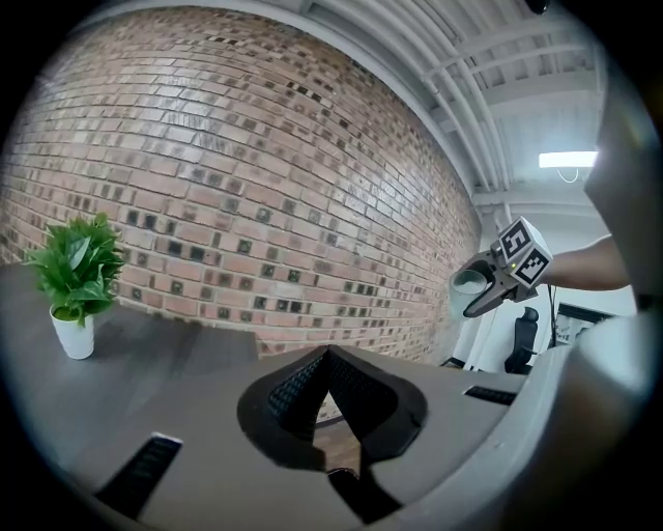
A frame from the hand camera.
closer to camera (the surface at (469, 304) vs the surface at (276, 243)) = The surface at (469, 304).
camera-to-surface at (440, 142) distance = 105.2 centimeters.
the surface at (410, 140) / the surface at (440, 142) distance = 60.8 centimeters.
the surface at (191, 299) depth from viewpoint = 40.2 centimeters.
the surface at (225, 362) distance from the surface at (191, 299) = 24.3 centimeters.
camera range to the surface at (410, 140) = 82.5 centimeters.
further back: the surface at (293, 354) or the surface at (225, 362) = The surface at (225, 362).
the surface at (469, 304) → the surface at (276, 243) length = 55.6 centimeters.
